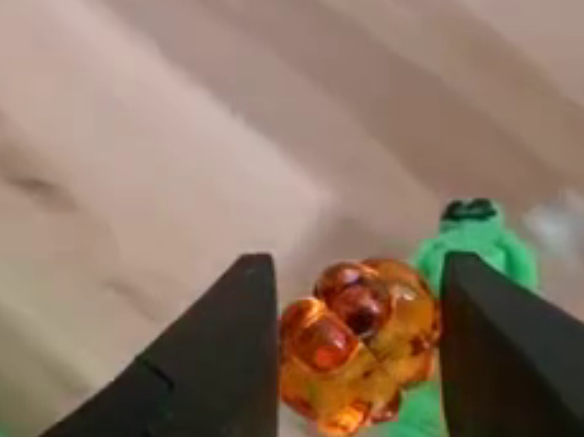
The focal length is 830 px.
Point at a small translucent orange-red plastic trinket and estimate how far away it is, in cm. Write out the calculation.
Location: (364, 326)
Edges: (295, 408), (422, 280)
Span in pixels = √((422 − 295)² + (408 − 280)²) = 180 px
Real span ≈ 2.3 cm
Depth = focal length × real span ÷ span in pixels = 830 × 2.3 ÷ 180 = 10.6 cm
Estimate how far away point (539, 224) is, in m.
0.18
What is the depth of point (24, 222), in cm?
22.3
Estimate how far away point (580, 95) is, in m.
0.17
